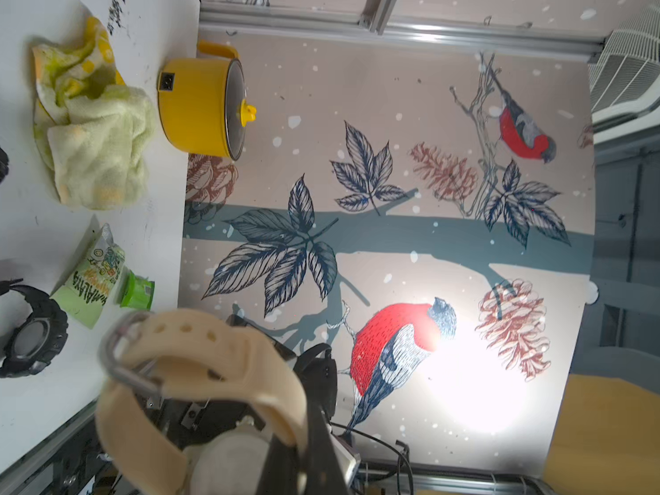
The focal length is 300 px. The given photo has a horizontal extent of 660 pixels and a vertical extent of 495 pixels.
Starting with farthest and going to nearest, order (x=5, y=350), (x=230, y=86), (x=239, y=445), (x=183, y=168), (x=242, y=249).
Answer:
1. (x=242, y=249)
2. (x=183, y=168)
3. (x=230, y=86)
4. (x=5, y=350)
5. (x=239, y=445)

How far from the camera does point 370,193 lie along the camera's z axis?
0.730m

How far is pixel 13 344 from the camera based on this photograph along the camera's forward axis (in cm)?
24.5

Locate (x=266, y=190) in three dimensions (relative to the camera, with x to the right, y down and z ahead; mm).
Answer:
(-159, -132, 720)

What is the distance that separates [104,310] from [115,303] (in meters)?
0.027

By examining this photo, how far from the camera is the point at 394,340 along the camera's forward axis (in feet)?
2.471

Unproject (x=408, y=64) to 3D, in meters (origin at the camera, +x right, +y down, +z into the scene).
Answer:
(0.187, -0.423, 0.759)

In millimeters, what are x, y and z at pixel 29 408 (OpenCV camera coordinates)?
(-313, 158, 278)

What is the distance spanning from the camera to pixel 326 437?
7.8cm

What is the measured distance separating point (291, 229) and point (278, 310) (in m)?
0.190

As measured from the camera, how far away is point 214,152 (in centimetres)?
55.2

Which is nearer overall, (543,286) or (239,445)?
(239,445)

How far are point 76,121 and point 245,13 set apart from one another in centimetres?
60.0

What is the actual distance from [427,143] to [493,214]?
0.721 feet

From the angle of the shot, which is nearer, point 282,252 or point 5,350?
point 5,350

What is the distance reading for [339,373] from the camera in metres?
0.755

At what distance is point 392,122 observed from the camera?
29.23 inches

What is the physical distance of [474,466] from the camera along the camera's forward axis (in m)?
0.821

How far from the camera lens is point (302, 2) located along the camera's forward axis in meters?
0.688

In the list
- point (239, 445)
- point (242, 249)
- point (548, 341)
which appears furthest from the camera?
point (548, 341)

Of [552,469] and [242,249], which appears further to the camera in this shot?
[552,469]

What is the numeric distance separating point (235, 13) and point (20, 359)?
30.57 inches

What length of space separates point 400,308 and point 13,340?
0.681 metres
